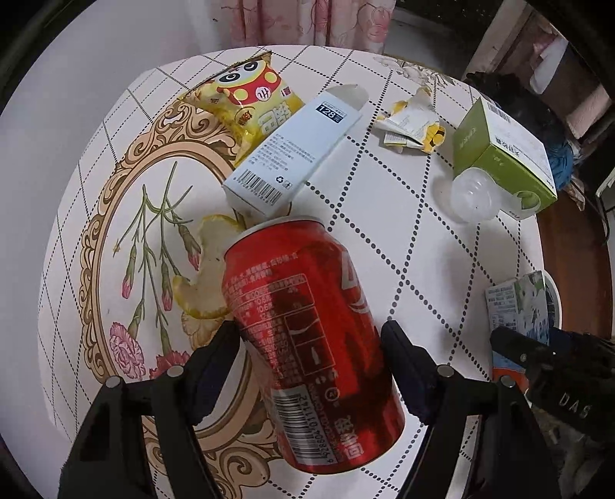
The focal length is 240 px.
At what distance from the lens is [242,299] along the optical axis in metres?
0.087

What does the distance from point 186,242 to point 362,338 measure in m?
0.127

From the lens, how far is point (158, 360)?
0.418 feet

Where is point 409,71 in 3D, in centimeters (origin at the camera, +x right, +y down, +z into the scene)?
(12.3, -23.1, 19.8)

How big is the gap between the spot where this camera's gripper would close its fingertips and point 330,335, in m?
0.054

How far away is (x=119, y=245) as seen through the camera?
148 millimetres

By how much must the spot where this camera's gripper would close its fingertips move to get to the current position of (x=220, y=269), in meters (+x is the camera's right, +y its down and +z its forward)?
(-0.054, -0.030, 0.007)

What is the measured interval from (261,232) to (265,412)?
0.109 m

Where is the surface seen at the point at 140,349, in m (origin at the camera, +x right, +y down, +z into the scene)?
(-0.120, 0.063, 0.129)

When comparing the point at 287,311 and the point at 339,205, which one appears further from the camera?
the point at 339,205

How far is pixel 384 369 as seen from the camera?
83mm

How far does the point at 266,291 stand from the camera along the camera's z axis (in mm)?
82

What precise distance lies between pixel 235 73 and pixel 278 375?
171mm

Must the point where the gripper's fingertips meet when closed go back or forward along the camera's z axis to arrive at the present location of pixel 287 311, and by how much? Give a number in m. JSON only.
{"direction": "back", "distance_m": 0.051}

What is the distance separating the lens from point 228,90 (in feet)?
0.368

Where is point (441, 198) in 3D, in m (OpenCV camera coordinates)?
(0.100, -0.048, 0.154)

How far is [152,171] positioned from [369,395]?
0.220 meters

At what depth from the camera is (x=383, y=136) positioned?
0.546 feet

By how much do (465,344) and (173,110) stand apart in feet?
1.091

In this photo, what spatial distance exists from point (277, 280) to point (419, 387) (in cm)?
6.2

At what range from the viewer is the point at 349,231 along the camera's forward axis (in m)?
0.146

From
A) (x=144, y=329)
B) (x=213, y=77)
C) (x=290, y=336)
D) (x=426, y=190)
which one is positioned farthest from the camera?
(x=426, y=190)

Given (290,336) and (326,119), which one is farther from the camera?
(326,119)

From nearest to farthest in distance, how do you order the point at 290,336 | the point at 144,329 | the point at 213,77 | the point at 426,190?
the point at 290,336 < the point at 213,77 < the point at 144,329 < the point at 426,190

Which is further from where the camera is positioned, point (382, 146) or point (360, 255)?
point (382, 146)

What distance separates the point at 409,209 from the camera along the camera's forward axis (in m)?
0.151

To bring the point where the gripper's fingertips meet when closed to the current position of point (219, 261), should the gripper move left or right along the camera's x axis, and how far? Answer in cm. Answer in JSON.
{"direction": "left", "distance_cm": 5.5}
